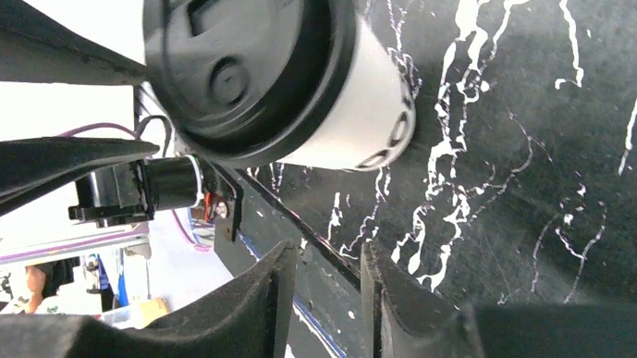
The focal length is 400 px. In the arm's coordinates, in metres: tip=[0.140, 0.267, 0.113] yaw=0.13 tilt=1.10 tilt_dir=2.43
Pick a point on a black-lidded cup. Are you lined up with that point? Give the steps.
Black-lidded cup: at (278, 83)
Going straight down, the gripper lands at: (477, 217)
Gap right in the image: about 0.005 m (as if seen from straight overhead; perspective puts the point's pixel left of the landing spot)
Gap up in the image: about 0.058 m
Image right, in the arm's axes = (cos(yaw), sin(yaw)) = (cos(0.13), sin(0.13)) = (0.992, 0.130)
Image up, in the arm's axes = (-sin(yaw), cos(yaw)) = (-0.130, 0.992)
Move = gap right * image right + gap up * image up = 0.005 * (0.992, 0.130) + 0.058 * (-0.130, 0.992) = (-0.003, 0.058) m
New position = tip + move = (0.140, 0.267) + (-0.003, 0.058) = (0.137, 0.325) m
Length of the move = sqrt((-0.003)^2 + 0.058^2) = 0.058 m
Lined up (within 0.02 m)? 0.058 >= 0.02, so no
